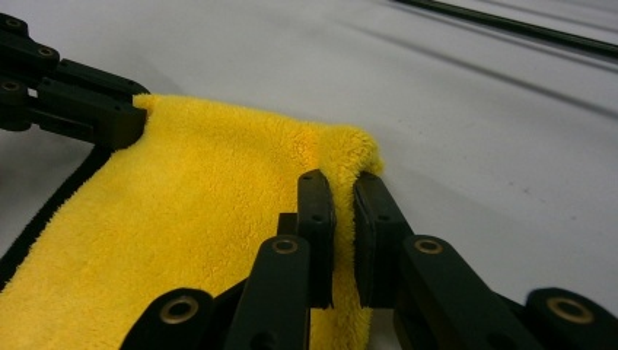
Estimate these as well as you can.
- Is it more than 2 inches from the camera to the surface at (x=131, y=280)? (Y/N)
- Y.
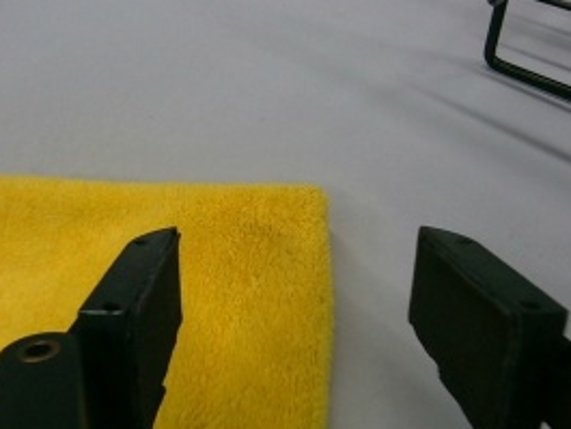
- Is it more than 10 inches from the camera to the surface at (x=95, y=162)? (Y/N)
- N.
